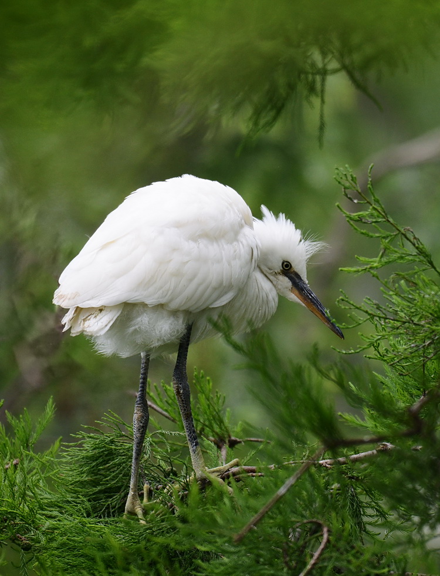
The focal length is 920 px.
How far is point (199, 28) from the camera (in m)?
0.582
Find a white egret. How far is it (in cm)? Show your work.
Location: (180, 283)
Endpoints: (112, 353), (262, 208)
Apparent size = √((262 − 112)² + (353 − 208)²) = 209 px
True size ≈ 20.0 cm
Distance from the camera = focal length × true size ÷ apparent size = 920 × 20.0 ÷ 209 = 88.0 cm
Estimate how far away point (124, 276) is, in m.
0.830
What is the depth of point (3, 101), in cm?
57.0
